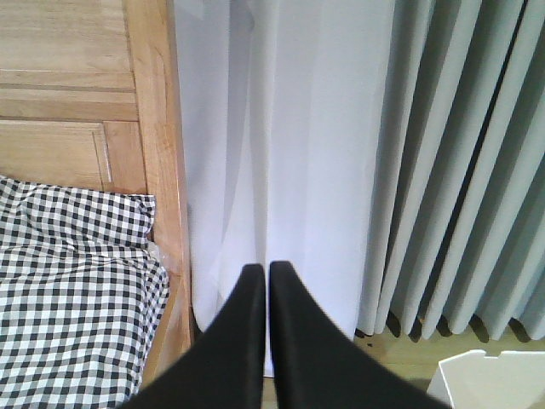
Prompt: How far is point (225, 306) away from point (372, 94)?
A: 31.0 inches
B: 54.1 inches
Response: A

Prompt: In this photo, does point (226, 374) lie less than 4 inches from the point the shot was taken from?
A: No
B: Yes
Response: B

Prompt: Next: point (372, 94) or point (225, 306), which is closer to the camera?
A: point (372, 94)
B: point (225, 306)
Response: B

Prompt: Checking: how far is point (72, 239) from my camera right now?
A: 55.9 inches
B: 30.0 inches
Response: B

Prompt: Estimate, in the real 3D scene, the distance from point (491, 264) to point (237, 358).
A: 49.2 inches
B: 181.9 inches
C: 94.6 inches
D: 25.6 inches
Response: A

